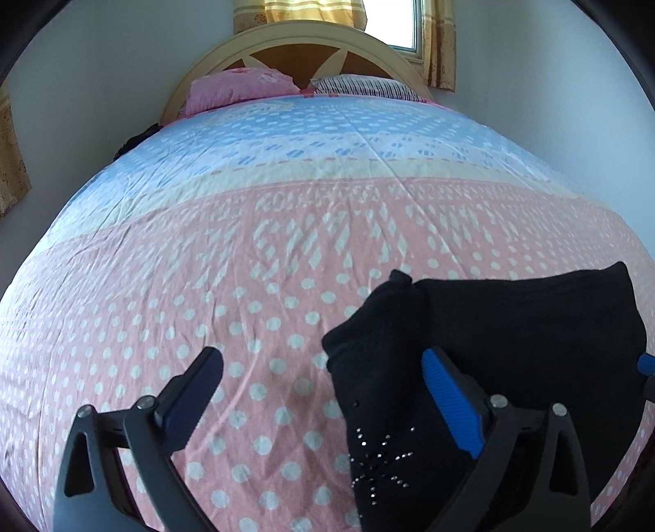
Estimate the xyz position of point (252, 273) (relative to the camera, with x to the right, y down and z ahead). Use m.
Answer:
(-0.051, -0.004, 0.186)

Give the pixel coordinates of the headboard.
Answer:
[295,53]

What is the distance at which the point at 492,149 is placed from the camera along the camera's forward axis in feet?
1.560

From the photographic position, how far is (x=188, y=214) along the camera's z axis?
25.0 centimetres

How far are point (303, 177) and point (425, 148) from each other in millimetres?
271

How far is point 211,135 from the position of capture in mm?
535

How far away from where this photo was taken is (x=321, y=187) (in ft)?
0.903

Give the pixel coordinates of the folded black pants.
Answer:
[512, 340]

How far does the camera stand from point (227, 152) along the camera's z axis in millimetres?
389

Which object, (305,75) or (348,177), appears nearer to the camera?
(348,177)

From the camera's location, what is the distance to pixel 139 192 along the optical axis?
325 mm

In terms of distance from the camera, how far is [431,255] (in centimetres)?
19.2

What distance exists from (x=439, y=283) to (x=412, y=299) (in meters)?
0.023

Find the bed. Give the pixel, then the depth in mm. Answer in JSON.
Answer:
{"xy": [205, 287], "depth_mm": 177}

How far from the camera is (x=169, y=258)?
0.203 meters

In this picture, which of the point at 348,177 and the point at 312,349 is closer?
the point at 312,349

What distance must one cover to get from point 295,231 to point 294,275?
54 millimetres

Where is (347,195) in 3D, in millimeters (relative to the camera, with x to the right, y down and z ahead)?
(30, -90, 261)

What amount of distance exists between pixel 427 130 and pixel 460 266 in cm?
52.1
